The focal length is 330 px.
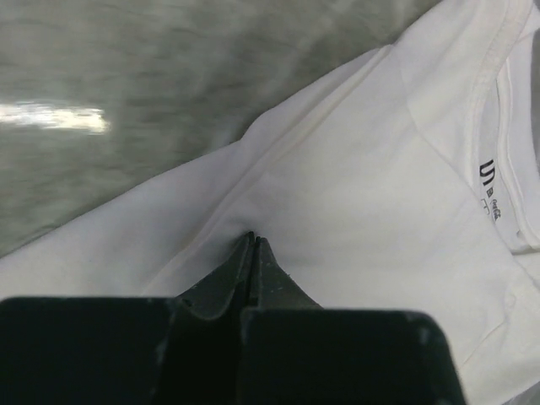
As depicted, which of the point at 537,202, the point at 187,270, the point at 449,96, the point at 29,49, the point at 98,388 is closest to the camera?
the point at 98,388

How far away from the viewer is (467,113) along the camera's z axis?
17.6 cm

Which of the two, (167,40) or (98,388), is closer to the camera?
(98,388)

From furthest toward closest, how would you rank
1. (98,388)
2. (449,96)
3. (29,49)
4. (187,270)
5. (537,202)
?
1. (537,202)
2. (449,96)
3. (187,270)
4. (29,49)
5. (98,388)

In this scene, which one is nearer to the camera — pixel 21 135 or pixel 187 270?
pixel 21 135

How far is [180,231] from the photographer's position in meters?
0.140

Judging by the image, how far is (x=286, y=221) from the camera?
0.503 ft

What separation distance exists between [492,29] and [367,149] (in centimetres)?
9.2

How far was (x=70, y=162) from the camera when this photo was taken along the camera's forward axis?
4.71 inches

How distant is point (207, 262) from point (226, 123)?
60 mm

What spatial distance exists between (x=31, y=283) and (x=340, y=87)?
15.0cm

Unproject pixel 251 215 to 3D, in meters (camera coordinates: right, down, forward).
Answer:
(-0.008, 0.005, 0.147)

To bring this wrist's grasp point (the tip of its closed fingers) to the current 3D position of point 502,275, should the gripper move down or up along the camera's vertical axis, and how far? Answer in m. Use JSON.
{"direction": "down", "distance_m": 0.029}

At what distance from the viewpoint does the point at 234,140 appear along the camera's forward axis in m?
0.138

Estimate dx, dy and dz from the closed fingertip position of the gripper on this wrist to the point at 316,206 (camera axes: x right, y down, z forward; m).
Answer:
(0.028, -0.017, 0.006)

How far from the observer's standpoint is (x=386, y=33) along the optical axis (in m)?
0.148

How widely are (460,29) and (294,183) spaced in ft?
0.369

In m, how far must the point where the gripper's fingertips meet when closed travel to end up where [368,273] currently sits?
0.070

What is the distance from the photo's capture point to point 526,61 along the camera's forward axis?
0.586 ft

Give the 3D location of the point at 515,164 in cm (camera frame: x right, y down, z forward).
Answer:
(15.1, -2.5, 19.9)

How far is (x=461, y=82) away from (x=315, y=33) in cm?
8.7

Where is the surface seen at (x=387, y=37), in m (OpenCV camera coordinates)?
(0.054, -0.076, 0.149)

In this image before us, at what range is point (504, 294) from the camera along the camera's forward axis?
0.223 meters

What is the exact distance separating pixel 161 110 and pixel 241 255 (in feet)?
0.206

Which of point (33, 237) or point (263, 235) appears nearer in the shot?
point (33, 237)

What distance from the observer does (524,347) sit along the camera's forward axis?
0.801 feet

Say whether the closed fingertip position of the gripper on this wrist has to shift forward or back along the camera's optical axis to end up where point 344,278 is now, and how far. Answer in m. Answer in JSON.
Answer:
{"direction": "forward", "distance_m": 0.025}
